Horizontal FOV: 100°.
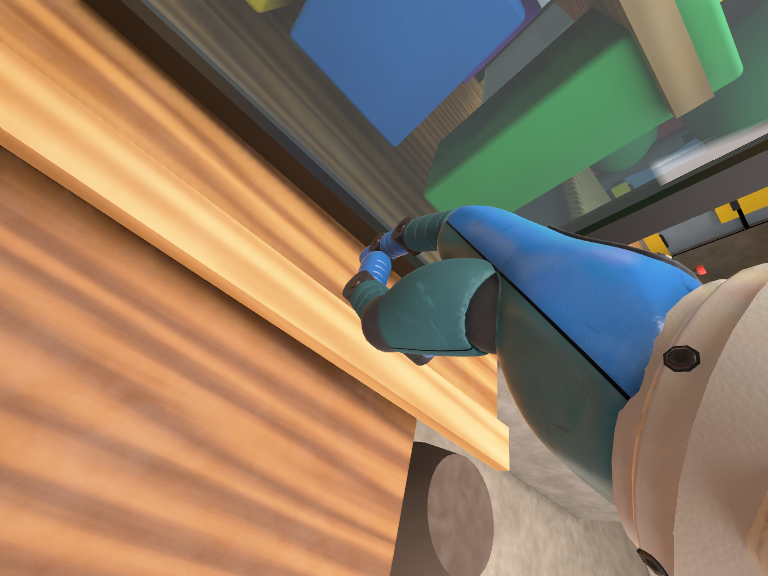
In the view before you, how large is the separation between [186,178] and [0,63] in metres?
0.131

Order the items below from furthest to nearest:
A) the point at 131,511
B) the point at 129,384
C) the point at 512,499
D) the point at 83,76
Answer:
the point at 512,499 > the point at 83,76 > the point at 129,384 > the point at 131,511

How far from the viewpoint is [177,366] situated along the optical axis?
0.291 metres

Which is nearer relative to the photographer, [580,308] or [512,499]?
[580,308]

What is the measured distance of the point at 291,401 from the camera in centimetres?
34.8

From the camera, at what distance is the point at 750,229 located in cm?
358.1

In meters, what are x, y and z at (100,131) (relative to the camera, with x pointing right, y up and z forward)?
(-0.232, 0.128, 0.264)

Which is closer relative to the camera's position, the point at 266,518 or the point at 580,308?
the point at 580,308

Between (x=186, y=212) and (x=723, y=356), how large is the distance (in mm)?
336

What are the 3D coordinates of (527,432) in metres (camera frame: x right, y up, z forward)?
(0.666, -0.671, 1.500)

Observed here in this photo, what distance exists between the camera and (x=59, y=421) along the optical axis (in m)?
0.230

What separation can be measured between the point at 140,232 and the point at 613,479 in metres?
0.330

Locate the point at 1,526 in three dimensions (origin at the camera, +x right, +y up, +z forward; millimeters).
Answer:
(-234, -146, 197)

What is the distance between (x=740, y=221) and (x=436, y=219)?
17.458ft

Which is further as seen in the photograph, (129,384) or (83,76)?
(83,76)

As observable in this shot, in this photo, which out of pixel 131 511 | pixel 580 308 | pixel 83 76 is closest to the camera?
pixel 580 308

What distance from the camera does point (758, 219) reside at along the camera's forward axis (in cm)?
361.6

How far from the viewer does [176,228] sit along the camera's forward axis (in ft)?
0.900

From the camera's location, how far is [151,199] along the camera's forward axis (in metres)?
0.270

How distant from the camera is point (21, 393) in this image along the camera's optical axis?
22.4cm

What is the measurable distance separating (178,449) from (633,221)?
0.471m

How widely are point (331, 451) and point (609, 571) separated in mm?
3060

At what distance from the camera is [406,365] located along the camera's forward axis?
393mm
